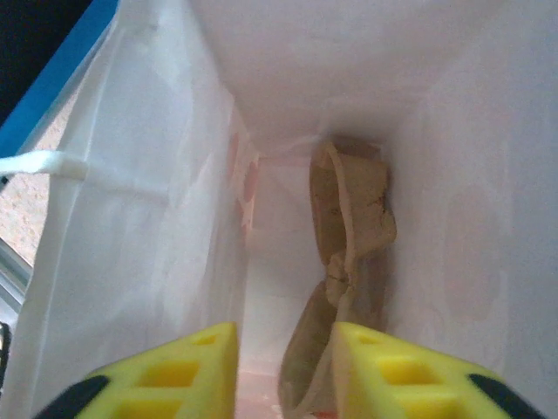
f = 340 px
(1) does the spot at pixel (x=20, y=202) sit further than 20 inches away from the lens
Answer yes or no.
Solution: No.
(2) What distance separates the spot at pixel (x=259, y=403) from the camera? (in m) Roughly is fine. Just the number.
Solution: 0.32
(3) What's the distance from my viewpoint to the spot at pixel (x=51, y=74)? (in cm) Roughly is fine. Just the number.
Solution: 43
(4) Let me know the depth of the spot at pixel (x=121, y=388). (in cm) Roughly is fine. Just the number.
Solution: 6
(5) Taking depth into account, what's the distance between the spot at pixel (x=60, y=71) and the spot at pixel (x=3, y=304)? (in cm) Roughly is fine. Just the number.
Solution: 29
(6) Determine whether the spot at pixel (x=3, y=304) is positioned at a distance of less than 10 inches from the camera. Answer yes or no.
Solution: No.
